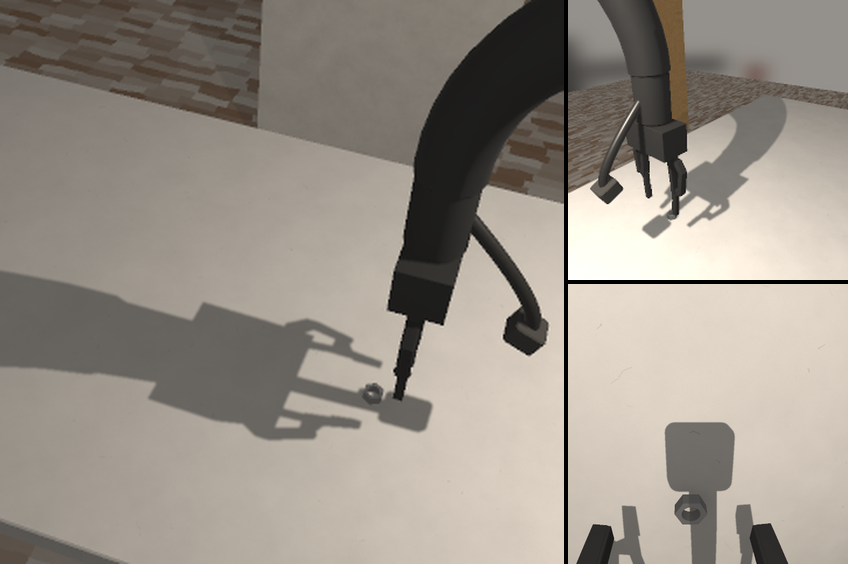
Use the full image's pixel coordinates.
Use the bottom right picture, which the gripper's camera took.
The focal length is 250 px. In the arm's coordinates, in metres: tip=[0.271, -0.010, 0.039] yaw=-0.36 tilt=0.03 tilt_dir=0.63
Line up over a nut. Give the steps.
Nut: pixel (690, 515)
Going straight down, the gripper lands at: (680, 473)
Error right in the picture ≈ 0.006 m
Error up in the picture ≈ -0.034 m
Picture right, in the arm's axes = (cos(yaw), sin(yaw)) = (cos(-0.36), sin(-0.36)) = (0.936, -0.352)
Picture up, in the arm's axes = (-sin(yaw), cos(yaw)) = (0.352, 0.936)
Move = error right × picture right + error up × picture up = 0.006 × (0.936, -0.352) + (-0.034) × (0.352, 0.936) = (-0.006, -0.034) m
Goal = tip + move = (0.271, -0.010) + (-0.006, -0.034) = (0.265, -0.044) m
Distance to move = √((-0.006)² + (-0.034)²) = 0.035 m
Lined up to begin with (within 0.02 m)? 0.035 ≥ 0.02, so no
